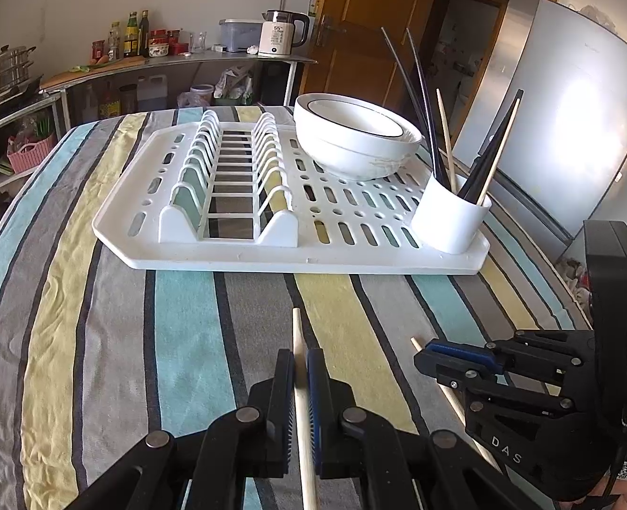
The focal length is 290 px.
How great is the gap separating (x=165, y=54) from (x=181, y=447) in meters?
1.525

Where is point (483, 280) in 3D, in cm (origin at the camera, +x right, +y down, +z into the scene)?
(18.3, 2.3, 27.4)

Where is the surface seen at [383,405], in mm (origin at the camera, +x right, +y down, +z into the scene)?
(44, 91, 158)

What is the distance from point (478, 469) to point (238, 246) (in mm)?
198

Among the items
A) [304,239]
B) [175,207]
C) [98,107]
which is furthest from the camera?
[98,107]

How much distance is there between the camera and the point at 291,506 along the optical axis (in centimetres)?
10.6

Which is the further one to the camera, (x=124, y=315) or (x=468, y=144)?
(x=468, y=144)

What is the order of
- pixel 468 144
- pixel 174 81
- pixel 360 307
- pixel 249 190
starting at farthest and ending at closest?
pixel 468 144, pixel 174 81, pixel 249 190, pixel 360 307

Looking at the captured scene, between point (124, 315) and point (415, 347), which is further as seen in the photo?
point (415, 347)

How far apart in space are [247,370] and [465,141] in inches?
123.66

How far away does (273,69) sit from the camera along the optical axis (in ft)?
4.436

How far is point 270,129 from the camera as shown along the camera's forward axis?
333 millimetres

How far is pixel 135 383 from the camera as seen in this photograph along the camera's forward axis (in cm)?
13.3

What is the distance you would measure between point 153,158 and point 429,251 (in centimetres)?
31.7

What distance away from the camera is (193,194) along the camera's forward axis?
0.716ft

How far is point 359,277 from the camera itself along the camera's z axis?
233 millimetres

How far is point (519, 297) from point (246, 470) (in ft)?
1.092

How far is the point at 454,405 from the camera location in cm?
16.3

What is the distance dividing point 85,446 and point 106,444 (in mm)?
15

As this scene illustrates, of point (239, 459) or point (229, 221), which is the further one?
point (229, 221)

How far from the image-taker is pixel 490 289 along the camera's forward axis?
10.53 inches

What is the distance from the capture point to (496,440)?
92mm

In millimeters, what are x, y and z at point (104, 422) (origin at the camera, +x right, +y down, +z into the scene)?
(-116, 90, 110)
